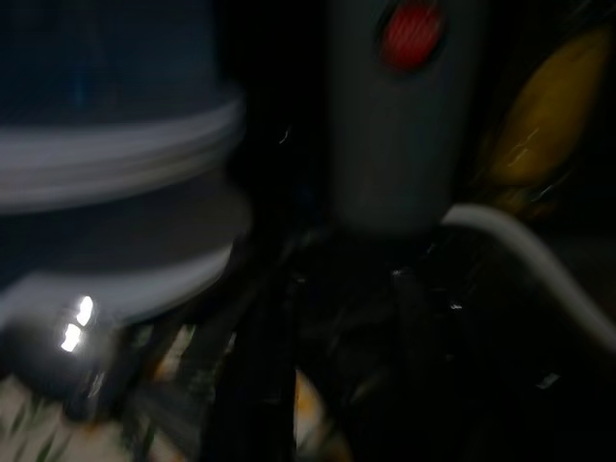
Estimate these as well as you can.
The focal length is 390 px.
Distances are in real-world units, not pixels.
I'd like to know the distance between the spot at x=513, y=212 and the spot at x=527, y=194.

2.2cm

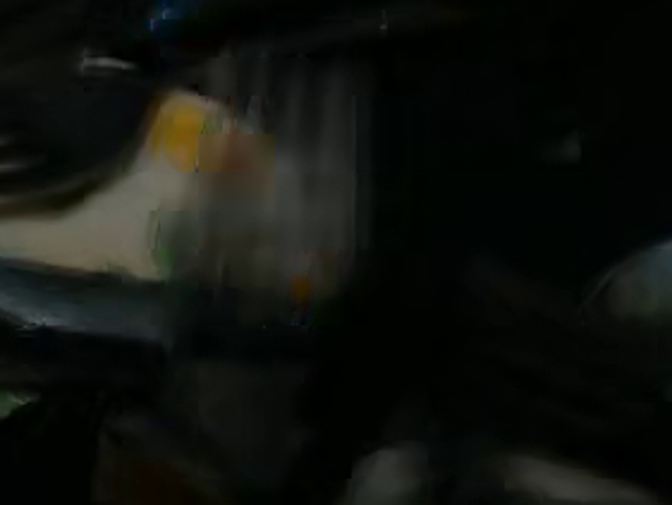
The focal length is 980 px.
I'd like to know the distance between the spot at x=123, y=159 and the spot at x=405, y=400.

6.0cm

